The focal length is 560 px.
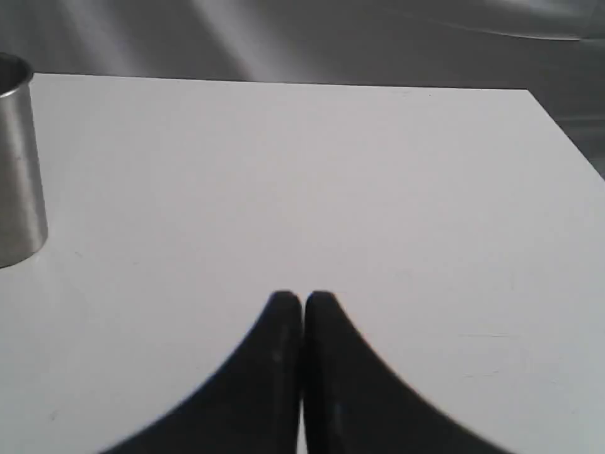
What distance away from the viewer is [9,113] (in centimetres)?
31.4

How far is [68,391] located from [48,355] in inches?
1.15

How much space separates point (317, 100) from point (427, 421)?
1.962ft

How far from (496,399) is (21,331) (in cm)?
27.4

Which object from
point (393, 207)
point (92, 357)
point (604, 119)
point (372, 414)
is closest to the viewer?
point (372, 414)

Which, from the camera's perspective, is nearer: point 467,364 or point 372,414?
point 372,414

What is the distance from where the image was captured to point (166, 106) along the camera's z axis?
0.594m

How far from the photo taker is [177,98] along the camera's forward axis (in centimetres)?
61.5

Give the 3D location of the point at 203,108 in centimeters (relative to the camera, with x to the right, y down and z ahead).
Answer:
(-10.6, -12.6, 59.7)

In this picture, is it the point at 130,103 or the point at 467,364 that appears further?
the point at 130,103

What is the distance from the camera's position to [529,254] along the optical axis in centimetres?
44.1

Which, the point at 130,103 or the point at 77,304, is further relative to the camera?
the point at 130,103

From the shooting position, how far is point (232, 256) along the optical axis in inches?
15.82

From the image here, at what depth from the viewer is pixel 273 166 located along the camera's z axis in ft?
1.679

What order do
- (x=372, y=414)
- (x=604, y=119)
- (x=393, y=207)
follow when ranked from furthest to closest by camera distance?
(x=604, y=119) → (x=393, y=207) → (x=372, y=414)

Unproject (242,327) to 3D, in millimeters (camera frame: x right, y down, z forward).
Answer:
(-37, 62, 348)

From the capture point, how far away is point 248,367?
84 mm

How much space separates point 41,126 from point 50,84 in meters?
0.100

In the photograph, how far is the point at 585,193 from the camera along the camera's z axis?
526 mm

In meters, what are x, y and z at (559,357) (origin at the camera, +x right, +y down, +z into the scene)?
(0.159, 0.081, 0.354)

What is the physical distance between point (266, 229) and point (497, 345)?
0.597 feet

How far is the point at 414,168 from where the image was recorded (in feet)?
1.756

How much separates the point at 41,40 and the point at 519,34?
0.676 metres
